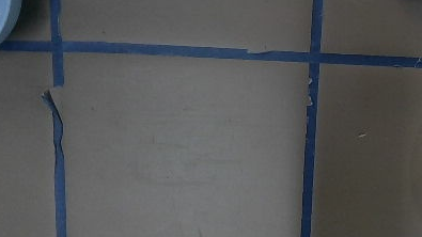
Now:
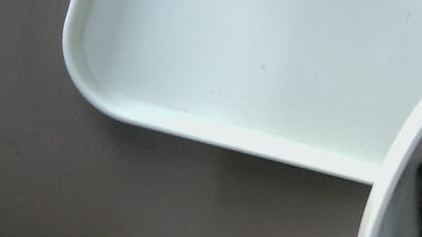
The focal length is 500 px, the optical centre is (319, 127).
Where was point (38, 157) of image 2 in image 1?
[367, 3]
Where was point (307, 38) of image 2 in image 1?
out of view
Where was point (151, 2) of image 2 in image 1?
out of view
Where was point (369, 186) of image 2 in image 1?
out of view
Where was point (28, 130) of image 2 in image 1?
out of view
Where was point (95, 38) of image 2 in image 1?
out of view
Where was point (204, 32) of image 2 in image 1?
out of view
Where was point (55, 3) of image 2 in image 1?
out of view
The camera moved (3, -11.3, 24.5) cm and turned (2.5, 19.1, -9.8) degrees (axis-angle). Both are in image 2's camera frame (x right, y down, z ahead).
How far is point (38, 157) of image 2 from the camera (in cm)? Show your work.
In image 1: (367, 3)
Lens distortion: small
With the camera's turn undone = (367, 3) rotated by (-2.5, -19.1, 9.8) degrees = (218, 20)
Shift in x = 218 - 38 = 180 px
Pixels from centre = 218 - 319 = -101 px
Depth = (focal length · move right - pixels from centre · move ahead) / shift = (500 · 3 - (-101) · 24.5) / 180 = (1500 - (-2474.5)) / 180 = 3974.5 / 180 = 22.1 cm
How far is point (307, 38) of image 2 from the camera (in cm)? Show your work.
In image 1: out of view, so can't triangulate
Depth ≈ 24.8 cm
